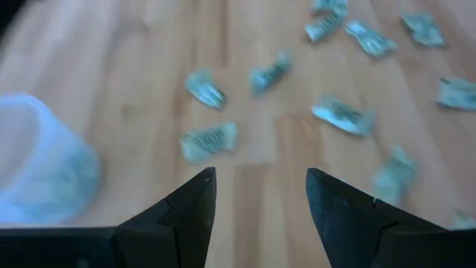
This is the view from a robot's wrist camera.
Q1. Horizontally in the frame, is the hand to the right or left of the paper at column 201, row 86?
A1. right

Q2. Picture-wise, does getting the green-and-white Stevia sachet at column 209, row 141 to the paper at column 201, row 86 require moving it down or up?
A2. up

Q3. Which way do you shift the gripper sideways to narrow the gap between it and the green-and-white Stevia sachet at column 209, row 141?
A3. left

